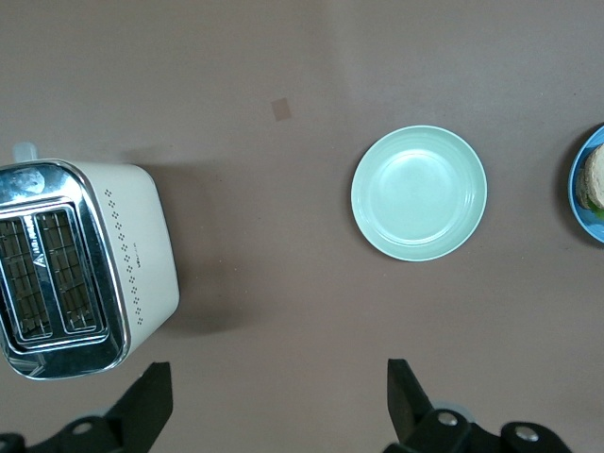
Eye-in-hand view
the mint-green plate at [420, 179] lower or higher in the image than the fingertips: higher
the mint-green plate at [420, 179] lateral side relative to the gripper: right
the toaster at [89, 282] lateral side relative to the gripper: left
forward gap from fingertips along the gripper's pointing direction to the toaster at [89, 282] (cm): 23
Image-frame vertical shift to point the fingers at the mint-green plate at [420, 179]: up
